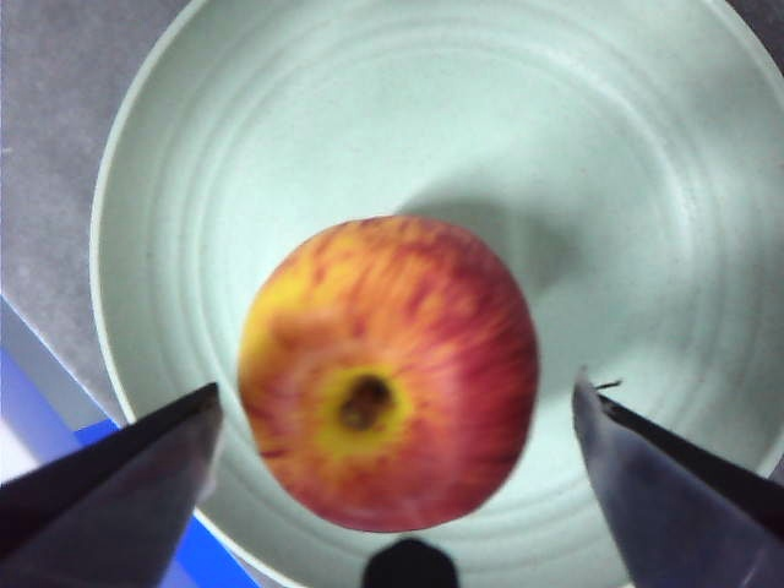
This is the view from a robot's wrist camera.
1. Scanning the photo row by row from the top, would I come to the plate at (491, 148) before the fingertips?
yes
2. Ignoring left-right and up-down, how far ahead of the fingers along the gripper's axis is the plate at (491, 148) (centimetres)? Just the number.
4.6
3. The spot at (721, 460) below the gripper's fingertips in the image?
yes
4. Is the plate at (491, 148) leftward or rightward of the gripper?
right
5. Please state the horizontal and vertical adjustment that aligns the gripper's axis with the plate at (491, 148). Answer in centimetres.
right 2.6; up 5.4
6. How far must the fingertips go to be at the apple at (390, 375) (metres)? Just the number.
0.026
